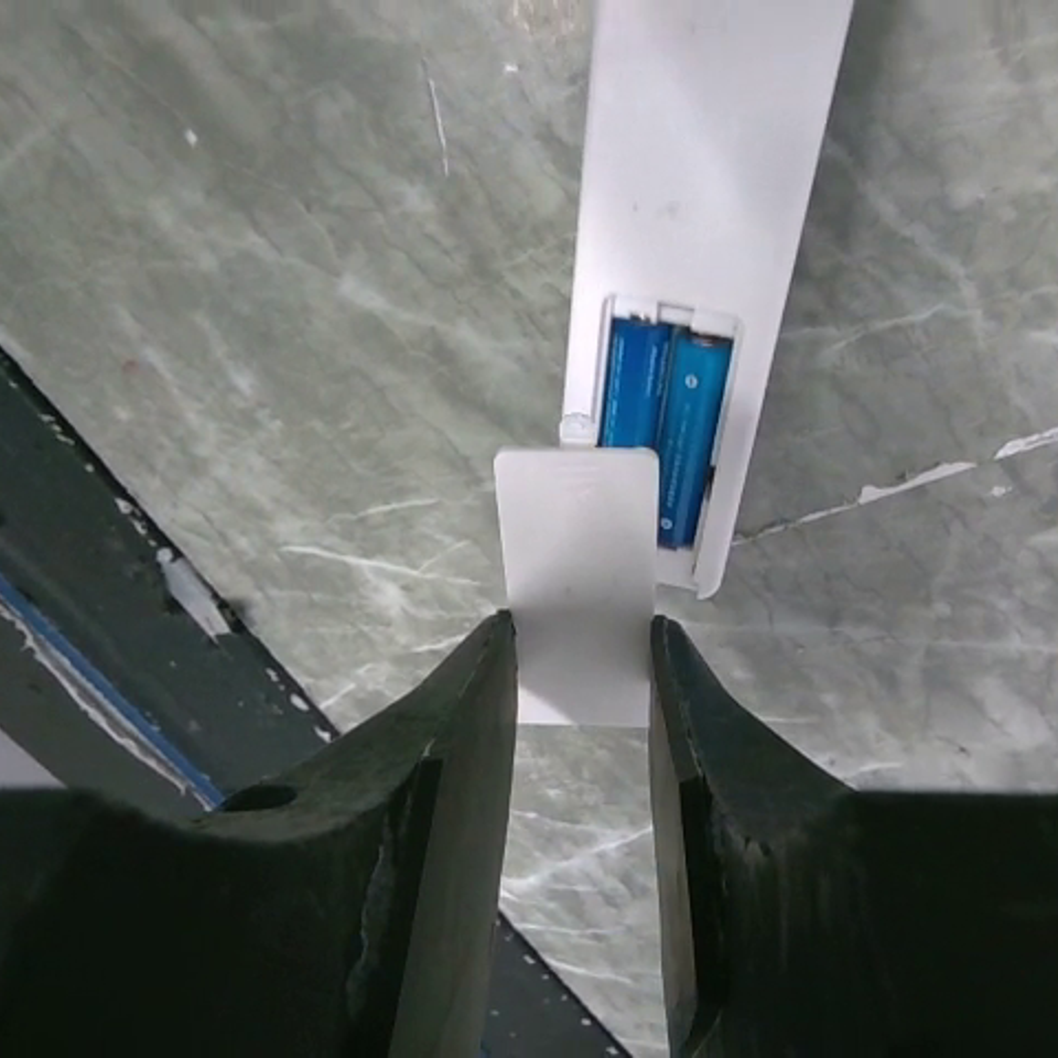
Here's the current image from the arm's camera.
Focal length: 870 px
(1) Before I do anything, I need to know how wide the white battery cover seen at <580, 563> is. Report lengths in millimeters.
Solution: 24 mm
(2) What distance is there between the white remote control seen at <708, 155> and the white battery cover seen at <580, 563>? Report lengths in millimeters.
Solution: 65 mm
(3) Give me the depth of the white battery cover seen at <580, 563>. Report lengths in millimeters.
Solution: 139 mm
